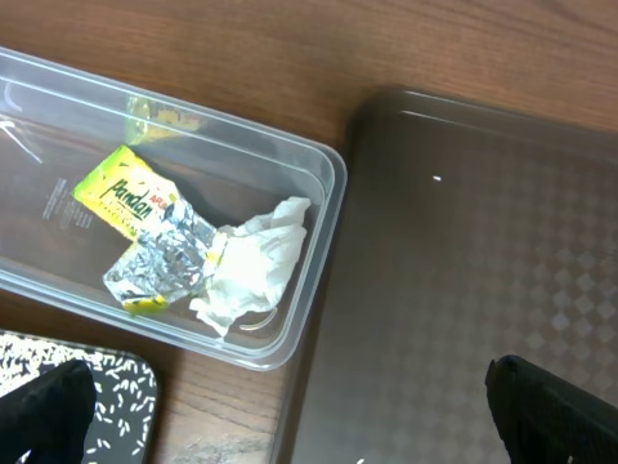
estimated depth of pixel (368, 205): 341 mm
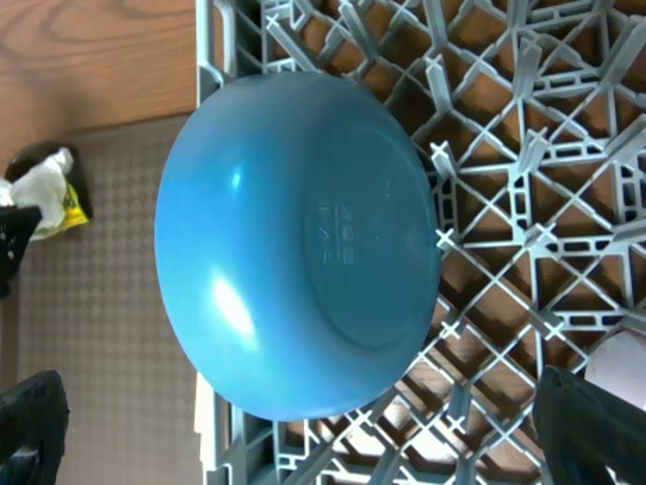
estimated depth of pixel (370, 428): 361 mm
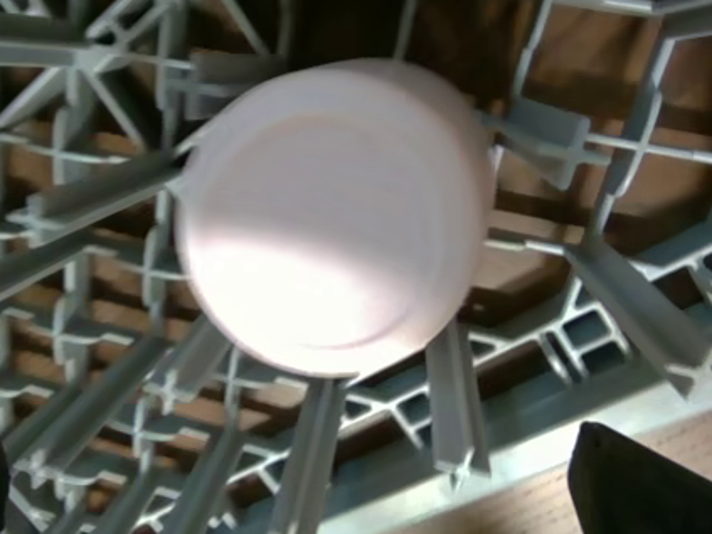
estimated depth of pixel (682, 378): 119 mm
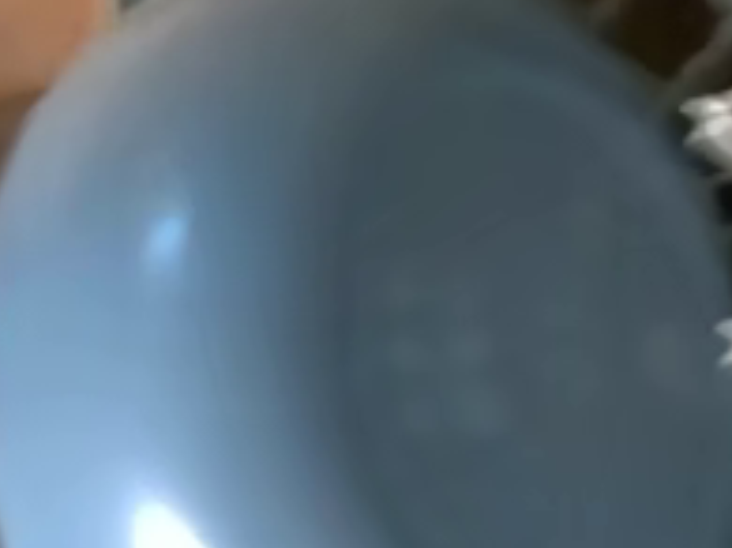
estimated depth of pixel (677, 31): 368 mm
